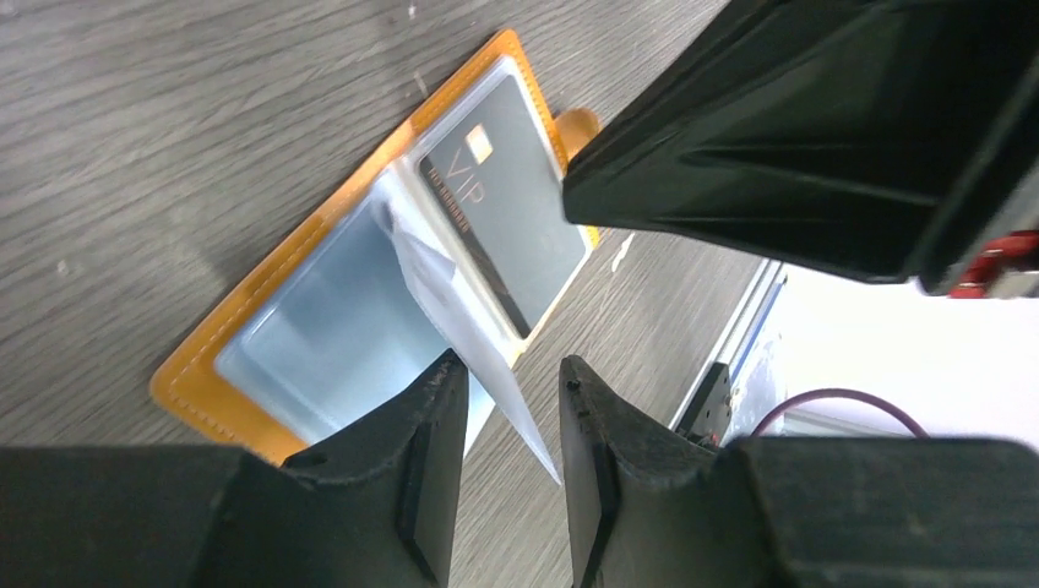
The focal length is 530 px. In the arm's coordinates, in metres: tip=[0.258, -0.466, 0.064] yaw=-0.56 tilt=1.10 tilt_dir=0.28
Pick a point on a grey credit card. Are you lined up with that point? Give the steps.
Grey credit card: at (488, 174)
Spot straight below the gripper: (481, 354)
Offset right in the image ≈ 0.028 m
Offset up in the image ≈ 0.054 m
Image right, in the arm's axes = (cos(yaw), sin(yaw)) = (cos(-0.56), sin(-0.56)) = (0.847, -0.531)
Image up, in the arm's axes = (-sin(yaw), cos(yaw)) = (0.531, 0.847)
Move = offset right · image right + offset up · image up = 0.028 · (0.847, -0.531) + 0.054 · (0.531, 0.847) = (0.052, 0.031) m
New position = tip + move = (0.258, -0.466) + (0.052, 0.031) = (0.310, -0.435) m
Length of the move = √(0.052² + 0.031²) = 0.061 m
Lined up (within 0.02 m)? 0.061 ≥ 0.02, so no
